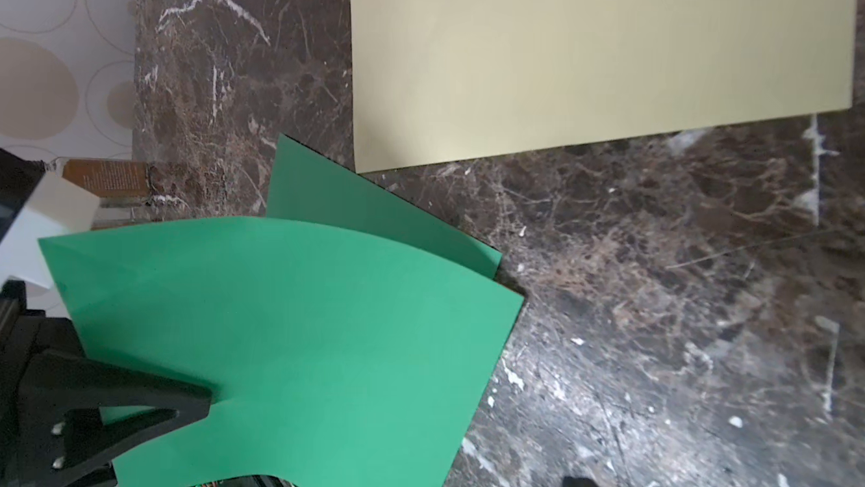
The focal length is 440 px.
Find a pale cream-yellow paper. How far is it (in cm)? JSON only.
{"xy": [575, 4], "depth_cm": 15.9}
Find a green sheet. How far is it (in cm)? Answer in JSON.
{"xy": [319, 192], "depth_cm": 27.3}
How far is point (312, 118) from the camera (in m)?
0.274
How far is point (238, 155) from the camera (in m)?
0.343
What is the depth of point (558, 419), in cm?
17.5
